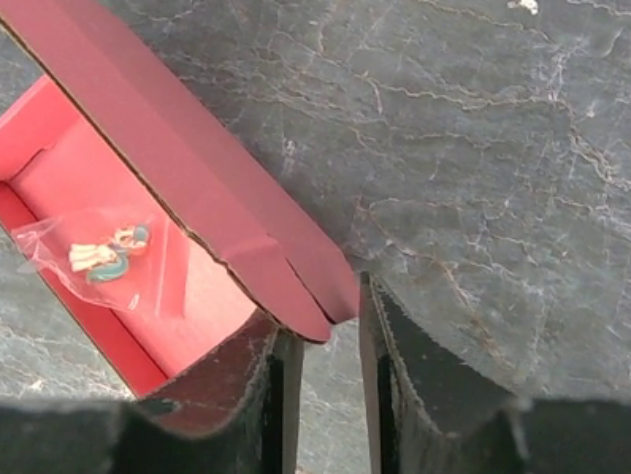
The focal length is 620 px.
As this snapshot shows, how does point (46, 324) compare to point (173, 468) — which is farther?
point (46, 324)

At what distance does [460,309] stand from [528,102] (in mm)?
78

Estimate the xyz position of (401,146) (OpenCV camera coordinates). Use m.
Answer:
(0.032, -0.033, 0.225)

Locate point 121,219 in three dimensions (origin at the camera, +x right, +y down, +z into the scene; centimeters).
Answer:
(-7.3, -0.7, 23.7)

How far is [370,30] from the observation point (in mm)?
232

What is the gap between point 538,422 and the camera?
34 millimetres

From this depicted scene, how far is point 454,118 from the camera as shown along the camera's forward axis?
8.76 inches

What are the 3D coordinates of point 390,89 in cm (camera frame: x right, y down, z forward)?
(2.8, -5.5, 22.8)

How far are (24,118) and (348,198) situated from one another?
12.5 cm

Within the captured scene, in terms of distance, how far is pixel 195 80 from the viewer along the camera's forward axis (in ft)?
0.80

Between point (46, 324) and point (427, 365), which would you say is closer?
point (427, 365)

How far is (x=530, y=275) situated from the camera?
0.696 ft

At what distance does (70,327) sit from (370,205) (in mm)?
123

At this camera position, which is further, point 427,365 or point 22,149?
point 22,149

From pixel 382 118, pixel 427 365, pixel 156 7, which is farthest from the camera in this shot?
pixel 156 7

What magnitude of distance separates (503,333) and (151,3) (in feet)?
0.61

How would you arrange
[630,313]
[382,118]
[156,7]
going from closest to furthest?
[630,313] < [382,118] < [156,7]

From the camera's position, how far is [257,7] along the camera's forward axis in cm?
24.1

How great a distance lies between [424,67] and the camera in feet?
0.74

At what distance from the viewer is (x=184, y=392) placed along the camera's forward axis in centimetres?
8.3

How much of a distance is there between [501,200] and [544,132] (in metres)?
0.03

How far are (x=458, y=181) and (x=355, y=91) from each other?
0.168 feet

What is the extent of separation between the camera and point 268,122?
0.23 metres
